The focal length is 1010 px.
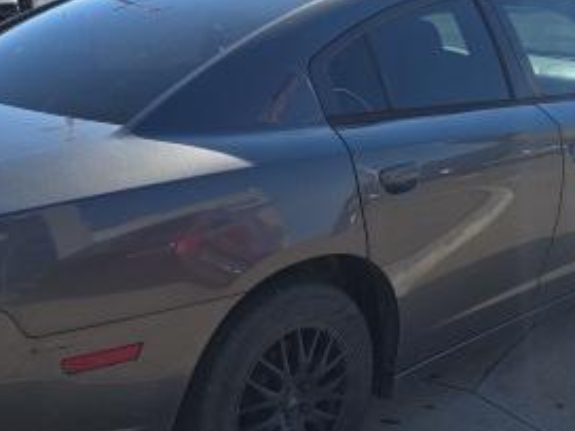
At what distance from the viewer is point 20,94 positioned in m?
3.16

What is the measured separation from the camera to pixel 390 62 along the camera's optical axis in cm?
334

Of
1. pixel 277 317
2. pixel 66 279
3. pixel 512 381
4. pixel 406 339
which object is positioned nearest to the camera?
pixel 66 279

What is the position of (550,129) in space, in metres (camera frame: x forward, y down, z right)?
(3.72, -0.30, 0.94)

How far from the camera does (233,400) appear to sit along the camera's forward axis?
2771 millimetres

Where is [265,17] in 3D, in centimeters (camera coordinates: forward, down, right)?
(321, -61, -7)

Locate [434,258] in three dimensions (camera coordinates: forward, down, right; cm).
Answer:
(332, 14, 48)

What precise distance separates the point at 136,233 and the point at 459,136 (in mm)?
1340

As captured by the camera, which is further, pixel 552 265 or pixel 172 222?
pixel 552 265

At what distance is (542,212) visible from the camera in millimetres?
3730

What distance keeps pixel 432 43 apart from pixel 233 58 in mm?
830

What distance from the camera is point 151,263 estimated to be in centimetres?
249

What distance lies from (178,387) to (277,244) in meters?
0.48

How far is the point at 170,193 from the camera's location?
8.35 feet

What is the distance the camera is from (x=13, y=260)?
2.26 metres

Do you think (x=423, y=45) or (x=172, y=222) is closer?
(x=172, y=222)

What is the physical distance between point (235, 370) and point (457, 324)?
3.53 ft

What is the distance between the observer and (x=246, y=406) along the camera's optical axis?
113 inches

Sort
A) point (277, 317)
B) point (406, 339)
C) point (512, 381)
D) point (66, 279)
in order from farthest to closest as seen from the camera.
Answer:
point (512, 381), point (406, 339), point (277, 317), point (66, 279)

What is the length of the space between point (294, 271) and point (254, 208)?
0.99ft

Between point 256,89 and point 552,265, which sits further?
point 552,265

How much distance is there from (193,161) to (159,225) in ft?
0.80

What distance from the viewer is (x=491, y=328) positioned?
12.2ft
